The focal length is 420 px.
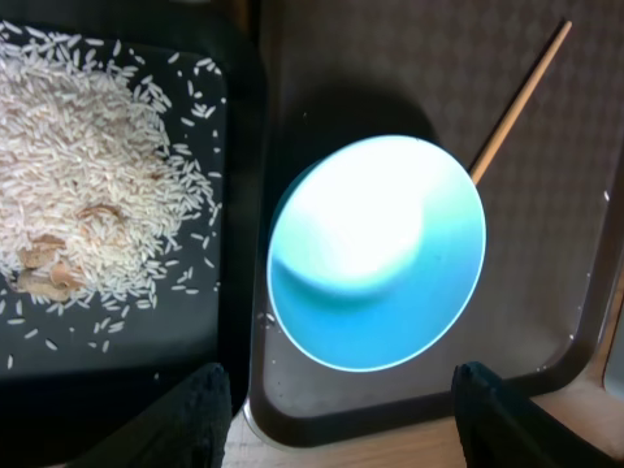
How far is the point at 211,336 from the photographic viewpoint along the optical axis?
23.5cm

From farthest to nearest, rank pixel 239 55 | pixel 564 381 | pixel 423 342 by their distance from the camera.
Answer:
pixel 564 381 > pixel 423 342 > pixel 239 55

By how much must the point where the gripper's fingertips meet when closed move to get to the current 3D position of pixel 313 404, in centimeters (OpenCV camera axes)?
(-0.4, 7.6, 17.6)

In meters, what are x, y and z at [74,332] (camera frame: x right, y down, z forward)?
(-0.114, 0.048, 0.210)

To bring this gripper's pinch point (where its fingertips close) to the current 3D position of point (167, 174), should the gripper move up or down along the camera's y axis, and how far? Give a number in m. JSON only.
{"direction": "up", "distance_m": 0.062}

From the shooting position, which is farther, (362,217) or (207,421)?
(362,217)

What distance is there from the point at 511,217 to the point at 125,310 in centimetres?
24.9

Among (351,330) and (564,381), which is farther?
(564,381)

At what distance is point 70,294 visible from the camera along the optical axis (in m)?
0.204

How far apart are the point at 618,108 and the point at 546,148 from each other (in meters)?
0.073

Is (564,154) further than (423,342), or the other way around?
(564,154)

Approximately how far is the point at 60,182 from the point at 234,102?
0.084m

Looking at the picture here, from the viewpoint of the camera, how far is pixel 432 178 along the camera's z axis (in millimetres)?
229

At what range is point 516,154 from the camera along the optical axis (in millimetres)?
275

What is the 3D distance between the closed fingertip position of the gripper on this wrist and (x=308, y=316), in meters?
0.135

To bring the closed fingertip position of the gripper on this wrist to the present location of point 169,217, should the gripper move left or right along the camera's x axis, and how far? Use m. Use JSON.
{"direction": "left", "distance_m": 0.074}

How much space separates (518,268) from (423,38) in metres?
0.177

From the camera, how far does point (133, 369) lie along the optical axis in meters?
0.225

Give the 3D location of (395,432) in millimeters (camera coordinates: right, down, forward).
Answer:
(58, 136, 285)

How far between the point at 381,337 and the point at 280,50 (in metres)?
0.162

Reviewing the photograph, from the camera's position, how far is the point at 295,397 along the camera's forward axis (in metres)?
0.265

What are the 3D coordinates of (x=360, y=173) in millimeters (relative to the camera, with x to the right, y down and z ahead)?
(27, -33, 232)

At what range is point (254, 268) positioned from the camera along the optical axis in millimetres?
206

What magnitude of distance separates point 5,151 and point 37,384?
0.367ft

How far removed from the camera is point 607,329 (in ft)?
1.195

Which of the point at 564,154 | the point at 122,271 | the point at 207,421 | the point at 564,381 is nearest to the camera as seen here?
the point at 207,421

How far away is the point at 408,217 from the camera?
0.820 ft
